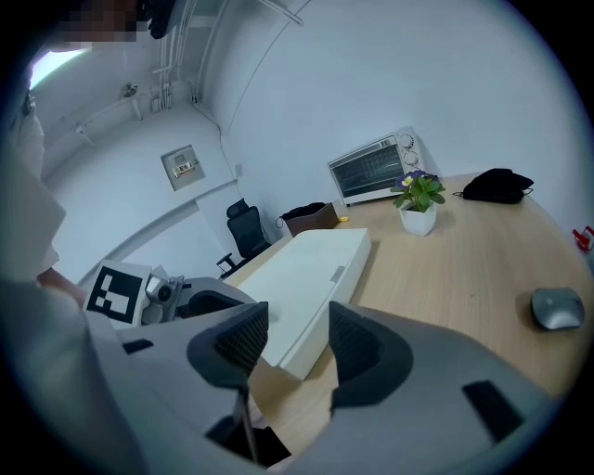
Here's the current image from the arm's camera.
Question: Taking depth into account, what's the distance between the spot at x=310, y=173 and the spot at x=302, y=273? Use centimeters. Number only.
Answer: 103.0

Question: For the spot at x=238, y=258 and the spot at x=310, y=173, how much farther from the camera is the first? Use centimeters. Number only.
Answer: 86.8

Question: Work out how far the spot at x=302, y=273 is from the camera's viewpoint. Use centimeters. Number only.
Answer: 26.2

